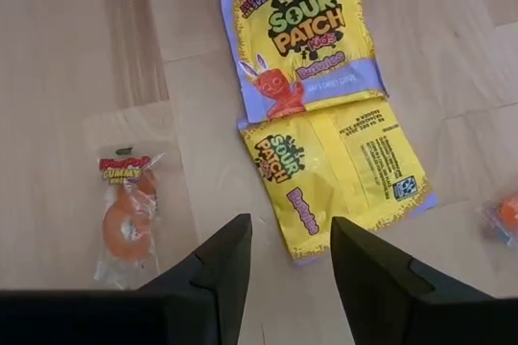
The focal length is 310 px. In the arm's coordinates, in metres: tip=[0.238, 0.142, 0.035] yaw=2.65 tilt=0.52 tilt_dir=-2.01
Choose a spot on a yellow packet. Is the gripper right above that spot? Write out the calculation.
Yellow packet: at (341, 169)
Spot straight below the gripper: (289, 226)
Gap right in the picture ~ 0.026 m
Gap up in the picture ~ 0.028 m
Picture right, in the arm's axes = (cos(yaw), sin(yaw)) = (cos(2.65), sin(2.65)) = (-0.882, 0.472)
Picture up, in the arm's axes = (-sin(yaw), cos(yaw)) = (-0.472, -0.882)
Move = gap right * picture right + gap up * picture up = 0.026 * (-0.882, 0.472) + 0.028 * (-0.472, -0.882) = (-0.036, -0.012) m
New position = tip + move = (0.238, 0.142) + (-0.036, -0.012) = (0.202, 0.130) m
Length of the move = sqrt((-0.036)**2 + (-0.012)**2) = 0.038 m
Lined up (within 0.02 m)? 0.038 >= 0.02, so no
